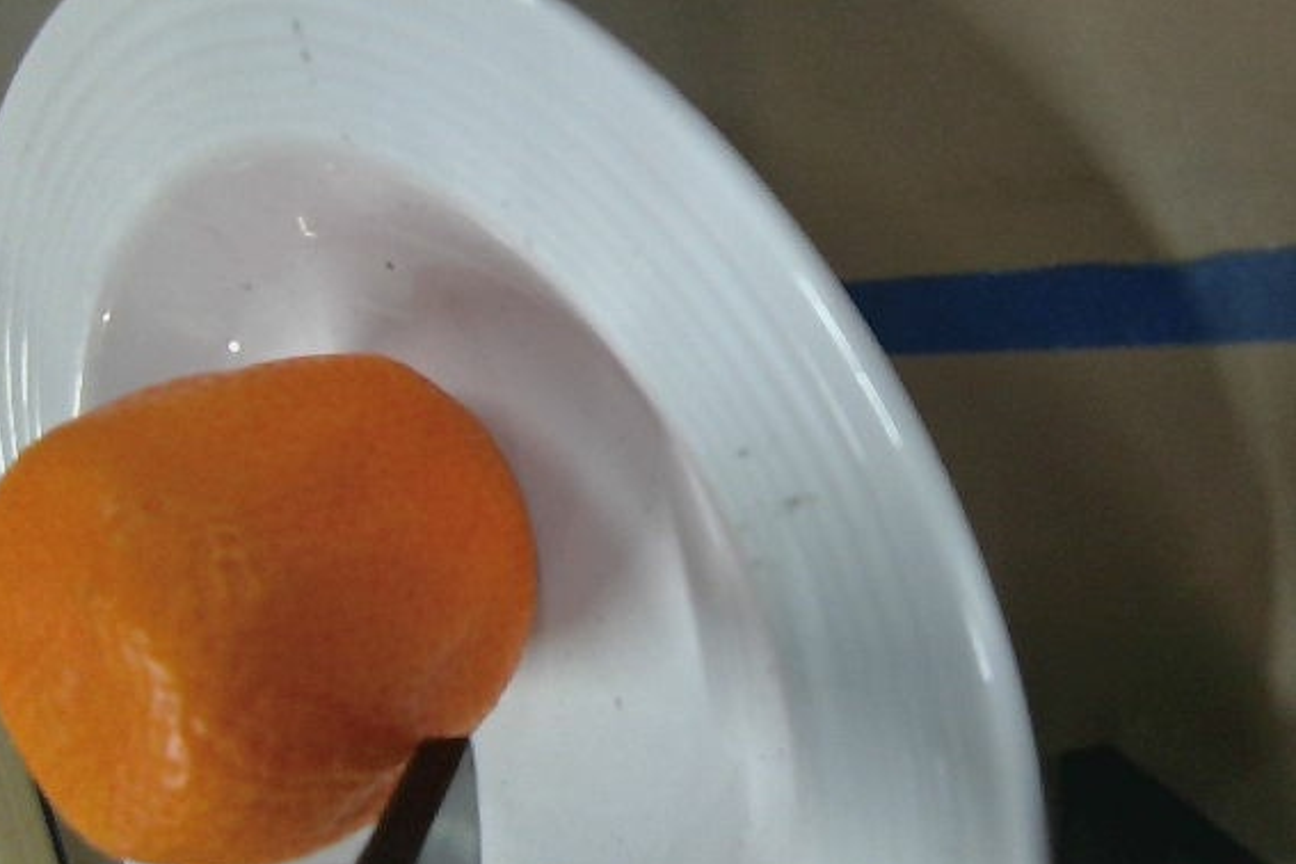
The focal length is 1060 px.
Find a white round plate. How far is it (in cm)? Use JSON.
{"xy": [305, 129], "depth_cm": 14.6}
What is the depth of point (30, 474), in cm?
13.2
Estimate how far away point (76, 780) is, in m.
0.125
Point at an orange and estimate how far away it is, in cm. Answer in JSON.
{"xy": [250, 581], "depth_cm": 12.5}
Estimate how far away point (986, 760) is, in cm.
10.9
